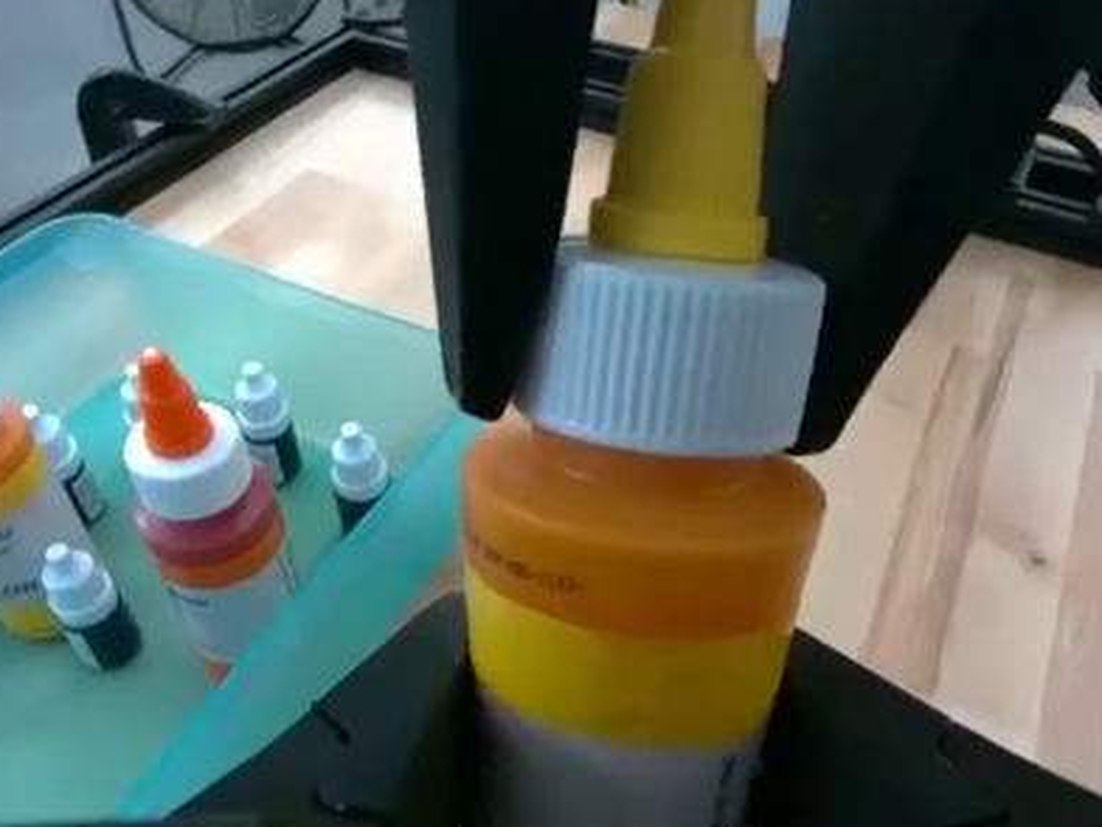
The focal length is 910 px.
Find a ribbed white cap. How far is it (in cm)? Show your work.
Position in the image: (673, 364)
Edges: (541, 340), (809, 367)
Span in pixels = √((809 − 541)² + (367 − 340)²) = 269 px
True span ≈ 2.2 cm
Depth = focal length × true span ÷ span in pixels = 910 × 2.2 ÷ 269 = 7.4 cm
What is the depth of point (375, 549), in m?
0.254
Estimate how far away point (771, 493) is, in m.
0.077
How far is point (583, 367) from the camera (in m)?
0.073
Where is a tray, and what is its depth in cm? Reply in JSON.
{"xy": [35, 741], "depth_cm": 26.6}
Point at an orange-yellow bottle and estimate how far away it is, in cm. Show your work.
Position in the image: (642, 513)
Edges: (465, 475), (811, 475)
Span in pixels = 811 − 465 = 346 px
True span ≈ 3.1 cm
Depth = focal length × true span ÷ span in pixels = 910 × 3.1 ÷ 346 = 8.2 cm
